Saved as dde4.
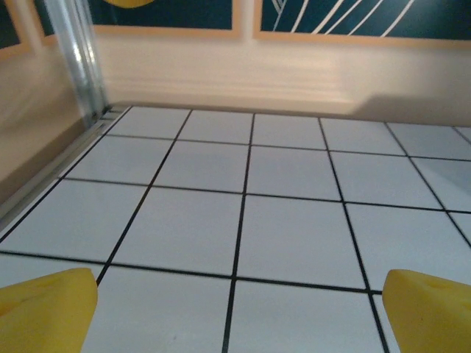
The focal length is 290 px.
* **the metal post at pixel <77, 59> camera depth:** 44.5 centimeters
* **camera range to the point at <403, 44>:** 41.4 centimeters
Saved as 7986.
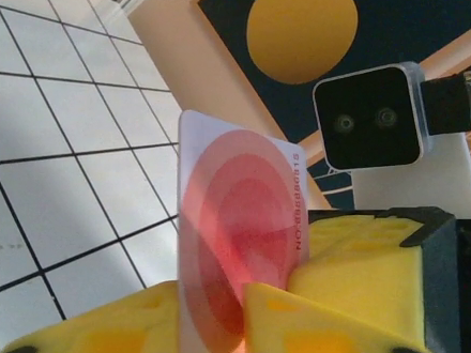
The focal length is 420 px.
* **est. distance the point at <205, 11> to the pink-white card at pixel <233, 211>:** 70.5 centimeters
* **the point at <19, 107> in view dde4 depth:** 36.4 centimeters
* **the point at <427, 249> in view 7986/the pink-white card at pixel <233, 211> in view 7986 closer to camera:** The pink-white card at pixel <233, 211> in view 7986
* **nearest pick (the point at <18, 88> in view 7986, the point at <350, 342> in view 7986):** The point at <350, 342> in view 7986
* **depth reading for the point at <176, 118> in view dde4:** 43.7 centimeters
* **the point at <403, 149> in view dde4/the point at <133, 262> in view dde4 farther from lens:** The point at <403, 149> in view dde4
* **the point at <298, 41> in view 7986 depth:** 68.3 centimeters
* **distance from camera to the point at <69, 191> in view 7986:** 39.4 centimeters
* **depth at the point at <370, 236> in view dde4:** 25.5 centimeters
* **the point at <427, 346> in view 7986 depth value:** 11.4 centimeters
